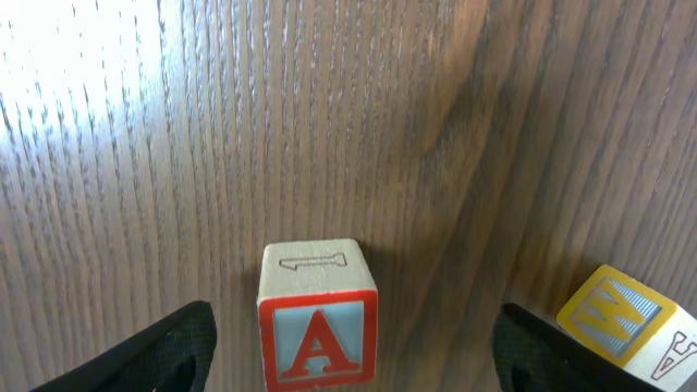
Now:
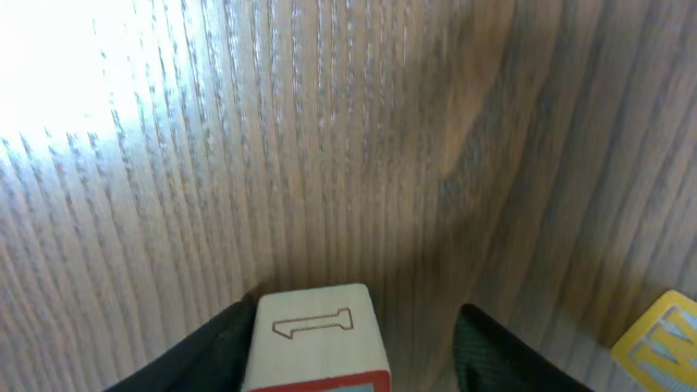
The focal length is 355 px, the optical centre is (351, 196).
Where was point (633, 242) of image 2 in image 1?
[573, 221]
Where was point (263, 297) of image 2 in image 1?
[269, 245]
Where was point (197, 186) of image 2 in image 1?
[224, 142]
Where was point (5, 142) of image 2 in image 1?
[71, 90]
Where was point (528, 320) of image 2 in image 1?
[489, 284]
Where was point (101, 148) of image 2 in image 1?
[149, 103]
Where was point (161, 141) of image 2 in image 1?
[200, 101]
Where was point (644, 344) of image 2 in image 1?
[581, 308]
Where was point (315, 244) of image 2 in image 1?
[316, 201]
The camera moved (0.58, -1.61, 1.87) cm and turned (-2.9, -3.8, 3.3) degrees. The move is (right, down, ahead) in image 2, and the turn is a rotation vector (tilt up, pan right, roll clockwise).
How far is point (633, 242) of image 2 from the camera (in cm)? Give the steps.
Match in image 1: (573, 221)
Lens distortion: small
Without the rotation = (573, 221) rotated by (2.9, 3.8, -3.3) degrees = (607, 190)
Shift in y = 190 - 242 = -52 px
Pixels from centre = 190 - 196 = -6 px
Depth = (focal length × move down - pixels from centre × move ahead) / shift = (355 × (-1.61) - (-6) × 1.87) / (-52) = (-571.55 - (-11.22)) / (-52) = -560.33 / (-52) = 10.8 cm
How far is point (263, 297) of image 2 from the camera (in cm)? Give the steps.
Match in image 1: (269, 245)
Lens distortion: small
Without the rotation = (269, 245) rotated by (2.9, 3.8, -3.3) degrees = (296, 230)
Shift in y = 230 - 297 = -67 px
Pixels from centre = 230 - 196 = 34 px
Depth = (focal length × move down - pixels from centre × move ahead) / shift = (355 × (-1.61) - 34 × 1.87) / (-67) = (-571.55 - 63.58) / (-67) = -635.13 / (-67) = 9.5 cm
